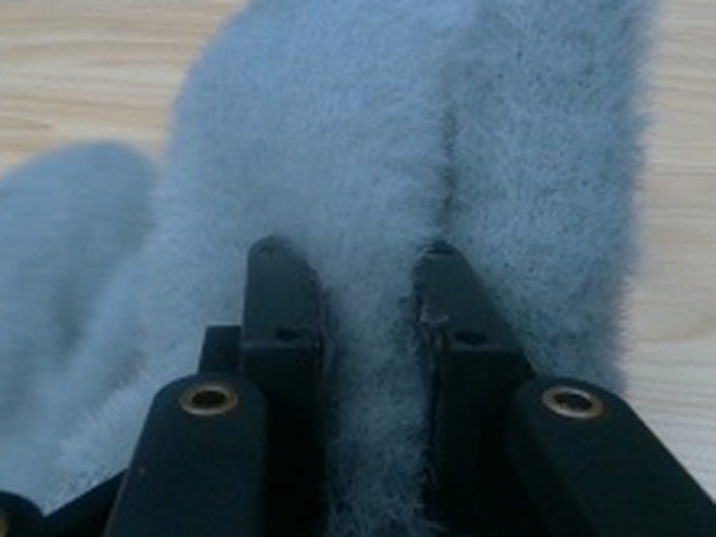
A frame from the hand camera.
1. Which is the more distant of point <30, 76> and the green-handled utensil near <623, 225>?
not in the image
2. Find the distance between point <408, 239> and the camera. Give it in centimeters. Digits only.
10
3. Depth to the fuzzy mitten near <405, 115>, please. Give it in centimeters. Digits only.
12
